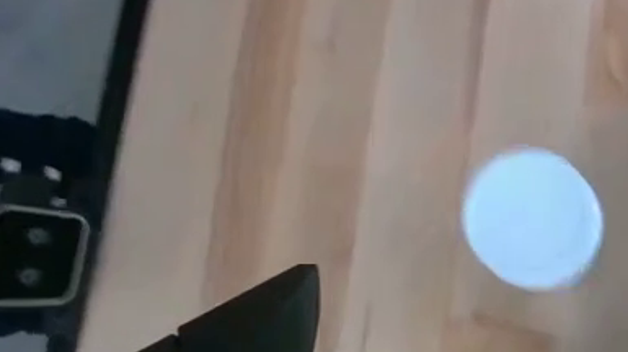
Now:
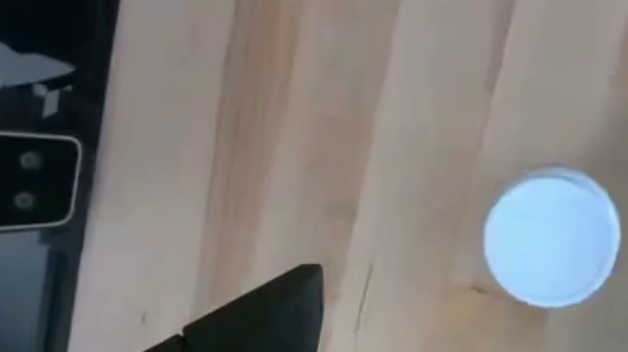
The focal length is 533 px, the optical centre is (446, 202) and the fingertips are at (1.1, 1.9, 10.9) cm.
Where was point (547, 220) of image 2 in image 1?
[528, 205]
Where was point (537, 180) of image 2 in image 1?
[512, 159]
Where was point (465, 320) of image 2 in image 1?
out of view
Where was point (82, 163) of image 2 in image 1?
[87, 244]
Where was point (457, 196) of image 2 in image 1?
[448, 228]
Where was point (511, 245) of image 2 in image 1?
[496, 235]
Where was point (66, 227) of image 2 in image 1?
[67, 307]
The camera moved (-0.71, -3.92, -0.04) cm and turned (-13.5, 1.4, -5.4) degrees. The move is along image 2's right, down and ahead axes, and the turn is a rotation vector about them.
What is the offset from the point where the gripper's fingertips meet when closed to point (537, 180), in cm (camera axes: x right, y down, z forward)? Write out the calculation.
Match in image 1: (512, 159)
Lens distortion: small
Without the rotation = (512, 159) rotated by (13.5, -1.4, 5.4) degrees = (512, 34)
Parallax in y = 34 - 180 = -146 px
Pixels from centre = 34 - 202 = -168 px
Depth = (focal length * move down - pixels from centre * move ahead) / parallax = (533 * (-3.92) - (-168) * (-0.04)) / (-146) = (-2089.36 - 6.72) / (-146) = -2096.08 / (-146) = 14.4 cm
Right of the camera = (x - centre x) * depth / focal length = (537 - 446) * 14.4 / 533 = 2.5 cm
Down from the camera = (y - centre y) * depth / focal length = (180 - 202) * 14.4 / 533 = -0.6 cm
From the fingertips = (right, down, depth) - fingertips = (2.5, -0.6, 14.4) - (1.1, 1.9, 10.9) = (1.4, -2.5, 3.5) cm
If I closed now, would that point be between the fingertips? no
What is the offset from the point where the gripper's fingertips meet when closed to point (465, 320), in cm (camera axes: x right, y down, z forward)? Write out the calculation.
Match in image 1: out of view, so can't triangulate
Depth by eye: about 22.2 cm
Right of the camera = (x - centre x) * depth / focal length = (465 - 446) * 22.2 / 533 = 0.8 cm
Down from the camera = (y - centre y) * depth / focal length = (320 - 202) * 22.2 / 533 = 4.9 cm
From the fingertips = (right, down, depth) - fingertips = (0.8, 4.9, 22.2) - (1.1, 1.9, 10.9) = (-0.3, 3.0, 11.3) cm
If I closed now, would that point be between the fingertips? no
